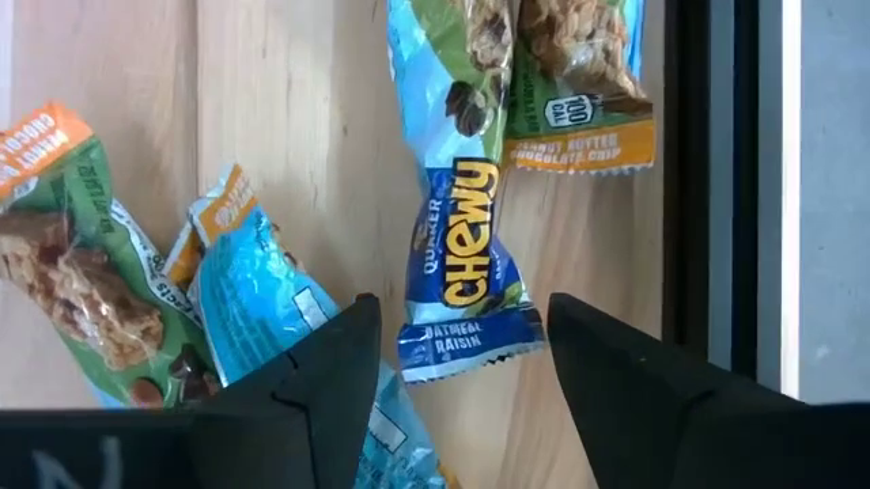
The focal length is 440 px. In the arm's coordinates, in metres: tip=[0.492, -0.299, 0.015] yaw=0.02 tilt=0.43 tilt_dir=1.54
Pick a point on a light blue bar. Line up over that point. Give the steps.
Light blue bar: pixel (258, 313)
Going straight down, the gripper lands at: (475, 315)
Gap right in the picture: about -0.049 m
Gap up in the picture: about 0.002 m
Picture right, in the arm's axes = (cos(yaw), sin(yaw)) = (cos(0.02), sin(0.02)) = (1.000, 0.020)
Picture up, in the arm's axes = (-sin(yaw), cos(yaw)) = (-0.020, 1.000)
Move = gap right * picture right + gap up * picture up = -0.049 * (1.000, 0.020) + 0.002 * (-0.020, 1.000) = (-0.049, 0.001) m
Goal = tip + move = (0.492, -0.299) + (-0.049, 0.001) = (0.443, -0.298) m
Length of the move = sqrt((-0.049)^2 + 0.001^2) = 0.049 m
Lined up before moving (within 0.02 m)? 0.049 >= 0.02, so no
